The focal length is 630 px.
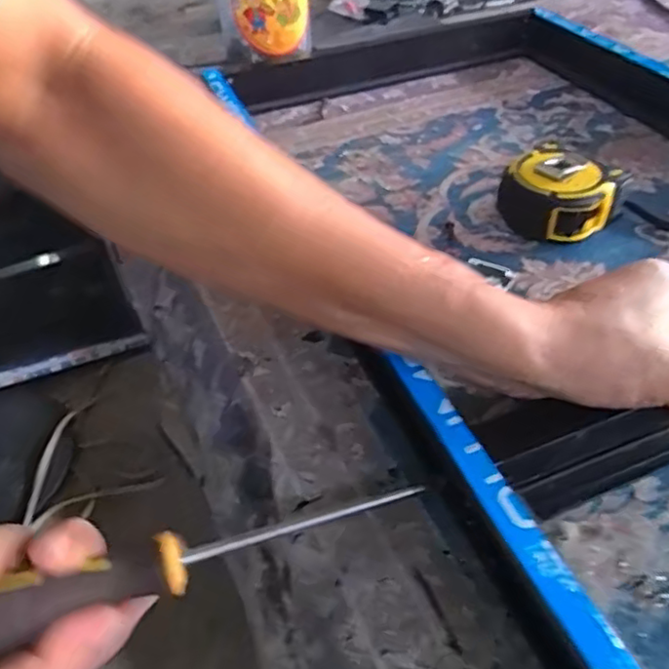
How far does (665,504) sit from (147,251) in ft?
0.887

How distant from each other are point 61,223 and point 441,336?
4.717ft

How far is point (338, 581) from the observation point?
10.92 inches

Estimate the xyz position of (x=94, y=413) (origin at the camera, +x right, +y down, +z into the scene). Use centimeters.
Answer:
(-51.2, 16.7, 133.9)

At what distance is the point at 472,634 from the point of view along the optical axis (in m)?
0.260

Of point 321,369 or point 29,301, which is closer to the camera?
point 321,369

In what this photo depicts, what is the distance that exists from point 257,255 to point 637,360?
0.554ft

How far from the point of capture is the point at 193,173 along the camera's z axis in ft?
0.829

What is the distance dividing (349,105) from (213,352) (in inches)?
13.55

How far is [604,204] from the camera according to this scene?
1.432 feet

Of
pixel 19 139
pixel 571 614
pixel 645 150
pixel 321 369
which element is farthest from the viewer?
pixel 645 150

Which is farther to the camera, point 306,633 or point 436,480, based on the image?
point 436,480

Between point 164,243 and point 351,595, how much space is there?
0.174 metres

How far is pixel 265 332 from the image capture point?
0.392 meters

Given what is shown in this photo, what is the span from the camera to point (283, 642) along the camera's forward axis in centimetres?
29.4

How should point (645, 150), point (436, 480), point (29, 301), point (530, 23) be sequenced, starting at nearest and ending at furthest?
point (436, 480), point (645, 150), point (530, 23), point (29, 301)

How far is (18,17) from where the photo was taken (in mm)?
222

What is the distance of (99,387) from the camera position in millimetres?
1342

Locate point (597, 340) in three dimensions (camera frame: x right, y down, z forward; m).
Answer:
(0.115, 0.003, 0.274)

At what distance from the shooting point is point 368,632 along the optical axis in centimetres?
26.2

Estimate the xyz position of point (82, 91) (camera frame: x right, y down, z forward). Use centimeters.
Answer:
(-9.9, -9.5, 24.6)

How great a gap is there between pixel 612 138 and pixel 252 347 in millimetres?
383

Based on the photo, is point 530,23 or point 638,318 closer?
point 638,318
